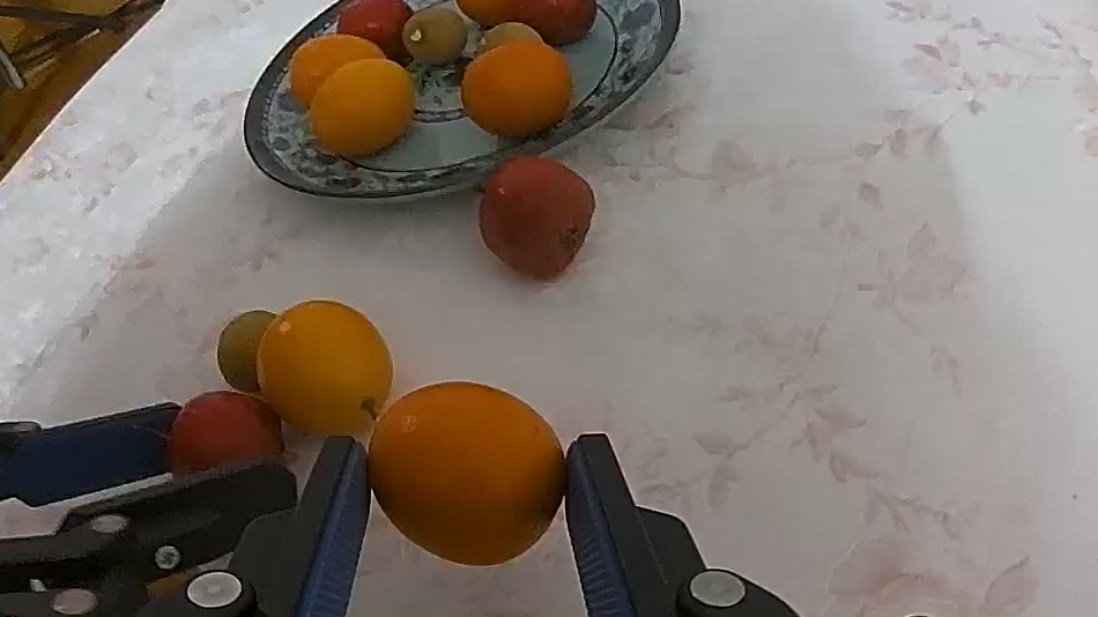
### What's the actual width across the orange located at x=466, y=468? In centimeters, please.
3.3 cm

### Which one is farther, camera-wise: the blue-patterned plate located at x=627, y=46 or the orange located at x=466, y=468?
The blue-patterned plate

